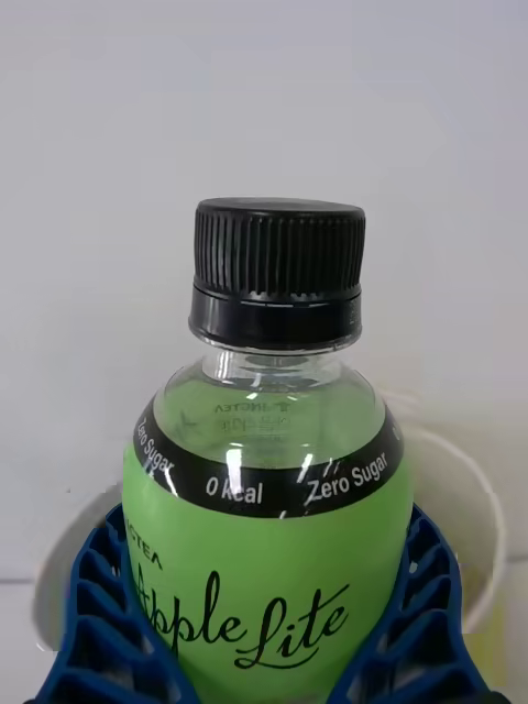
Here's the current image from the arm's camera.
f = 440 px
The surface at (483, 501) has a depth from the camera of 12 inches.
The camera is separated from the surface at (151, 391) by 17 inches.
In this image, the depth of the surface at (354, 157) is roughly 12 inches.
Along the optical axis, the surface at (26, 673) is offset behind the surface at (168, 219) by 3 inches.
